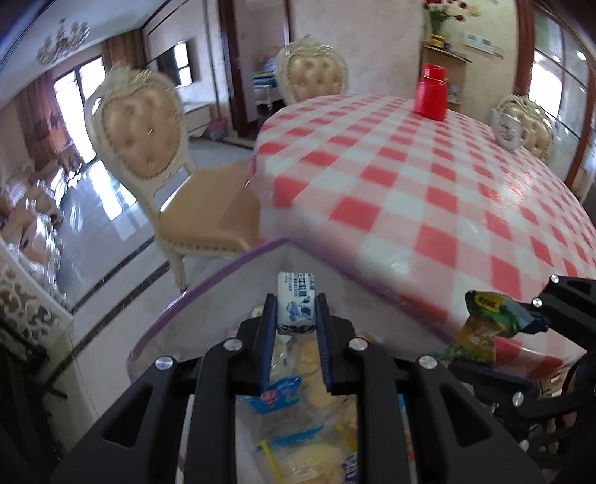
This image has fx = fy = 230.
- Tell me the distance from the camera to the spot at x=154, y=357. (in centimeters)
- 19.3 centimetres
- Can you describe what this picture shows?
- A black gripper holds a small printed item above a container of packaged goods, beside a cloth-covered table and ornate chairs in a bright room with a shiny floor.
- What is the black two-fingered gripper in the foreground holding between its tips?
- A small white item with blue printing is between the gripper's tips.
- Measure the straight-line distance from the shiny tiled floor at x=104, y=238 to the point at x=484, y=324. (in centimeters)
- 218.0 centimetres
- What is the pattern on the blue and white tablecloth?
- The tablecloth is actually red and white, and its pattern is checked.
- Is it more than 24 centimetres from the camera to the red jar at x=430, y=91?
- yes
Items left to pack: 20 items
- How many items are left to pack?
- 20 items
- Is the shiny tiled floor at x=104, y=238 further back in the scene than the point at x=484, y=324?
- yes
